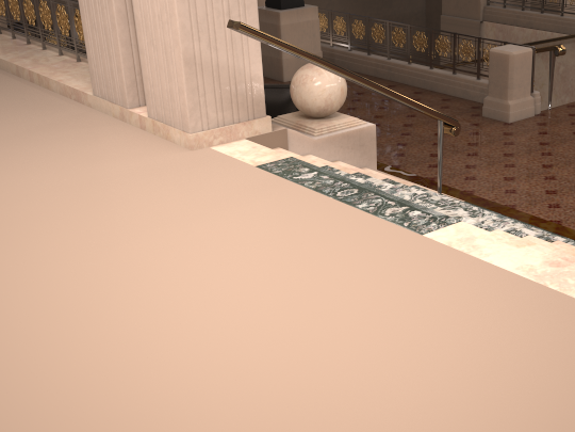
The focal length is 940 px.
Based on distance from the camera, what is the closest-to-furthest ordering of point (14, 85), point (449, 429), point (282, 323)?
1. point (449, 429)
2. point (282, 323)
3. point (14, 85)

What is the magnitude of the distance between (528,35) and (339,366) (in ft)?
44.5

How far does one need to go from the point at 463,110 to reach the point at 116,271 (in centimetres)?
734

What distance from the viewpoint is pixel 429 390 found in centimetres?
390

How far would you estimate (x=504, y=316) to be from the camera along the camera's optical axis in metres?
4.49

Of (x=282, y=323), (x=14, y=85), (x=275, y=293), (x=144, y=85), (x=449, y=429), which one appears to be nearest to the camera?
(x=449, y=429)

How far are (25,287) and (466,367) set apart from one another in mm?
2483

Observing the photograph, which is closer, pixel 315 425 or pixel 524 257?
pixel 315 425

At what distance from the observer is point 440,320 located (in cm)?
449

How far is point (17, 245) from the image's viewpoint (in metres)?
5.74

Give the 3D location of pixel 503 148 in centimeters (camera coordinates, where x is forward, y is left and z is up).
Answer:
(1018, -235, 73)

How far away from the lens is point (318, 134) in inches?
319

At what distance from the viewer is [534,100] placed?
443 inches

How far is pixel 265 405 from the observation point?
3.89 metres

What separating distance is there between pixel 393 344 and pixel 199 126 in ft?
11.5

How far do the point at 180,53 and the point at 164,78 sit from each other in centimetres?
38

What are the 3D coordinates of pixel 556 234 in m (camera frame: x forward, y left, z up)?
(7.49, -2.18, -0.14)

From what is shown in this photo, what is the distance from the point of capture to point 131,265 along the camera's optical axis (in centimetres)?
536

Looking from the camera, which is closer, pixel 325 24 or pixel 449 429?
pixel 449 429

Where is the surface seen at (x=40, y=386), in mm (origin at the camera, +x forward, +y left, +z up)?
(4164, 1081, -752)

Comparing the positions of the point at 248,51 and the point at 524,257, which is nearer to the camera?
the point at 524,257

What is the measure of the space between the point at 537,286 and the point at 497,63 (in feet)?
22.1

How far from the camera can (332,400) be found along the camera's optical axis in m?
3.89
